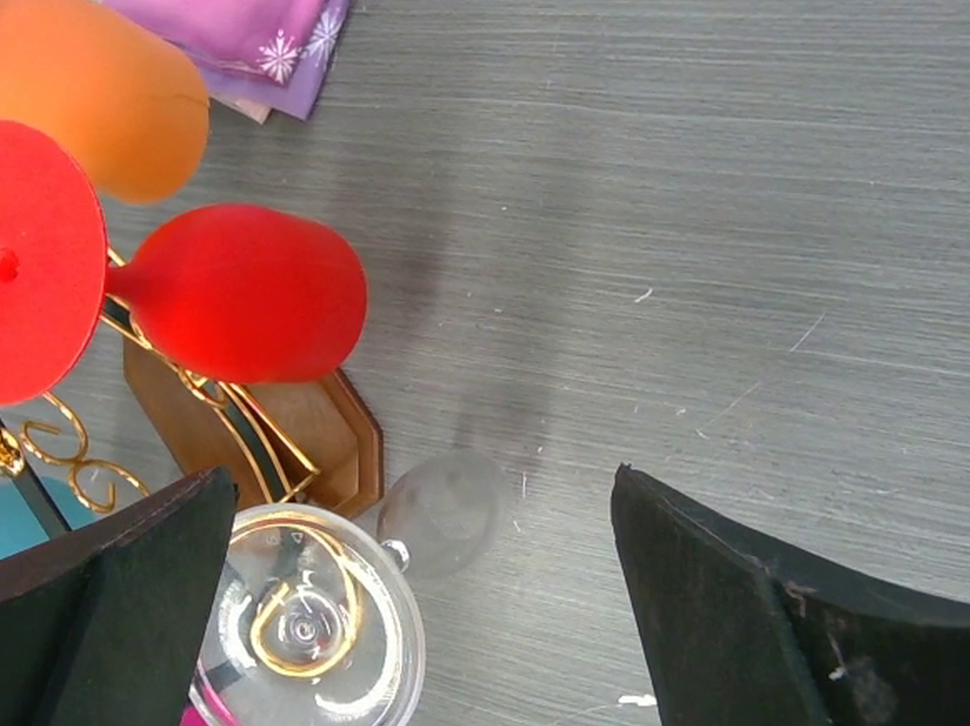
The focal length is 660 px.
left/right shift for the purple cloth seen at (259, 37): left by 10.4 centimetres
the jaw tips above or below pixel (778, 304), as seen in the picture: below
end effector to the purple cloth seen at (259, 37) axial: 35.3 centimetres
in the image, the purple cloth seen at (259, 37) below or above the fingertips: above
